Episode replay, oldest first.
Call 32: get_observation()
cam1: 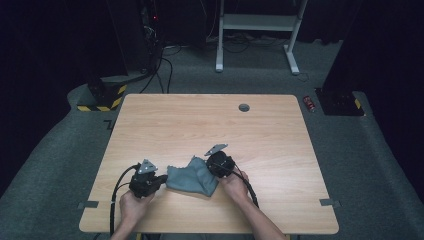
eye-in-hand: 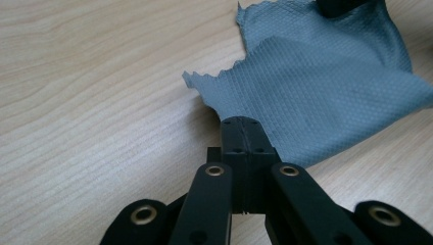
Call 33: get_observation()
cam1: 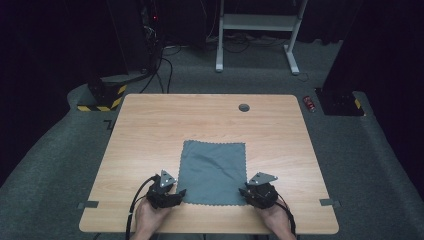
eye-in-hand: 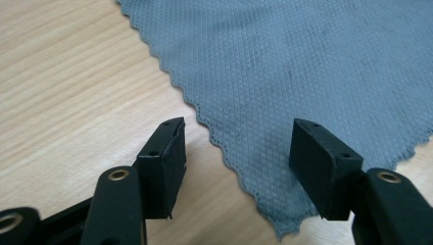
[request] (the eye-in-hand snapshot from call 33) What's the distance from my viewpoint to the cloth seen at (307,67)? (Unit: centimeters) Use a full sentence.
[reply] The distance between the lens and the cloth seen at (307,67) is 13.2cm.
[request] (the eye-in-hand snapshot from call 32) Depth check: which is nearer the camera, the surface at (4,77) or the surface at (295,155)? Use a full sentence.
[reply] Weighing the surface at (4,77) against the surface at (295,155) for camera distance, the nearer is the surface at (295,155).
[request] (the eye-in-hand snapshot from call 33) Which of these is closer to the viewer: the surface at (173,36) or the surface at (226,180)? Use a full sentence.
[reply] From the camera's viewpoint, the closer of the surface at (173,36) and the surface at (226,180) is the surface at (226,180).
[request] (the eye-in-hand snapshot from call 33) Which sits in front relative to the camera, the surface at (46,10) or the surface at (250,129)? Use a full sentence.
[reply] Of the surface at (46,10) and the surface at (250,129), the one in front from the camera's view is the surface at (250,129).
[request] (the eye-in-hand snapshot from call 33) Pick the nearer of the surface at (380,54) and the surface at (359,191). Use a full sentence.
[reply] The nearer to the camera, of the surface at (380,54) and the surface at (359,191), is the surface at (359,191).
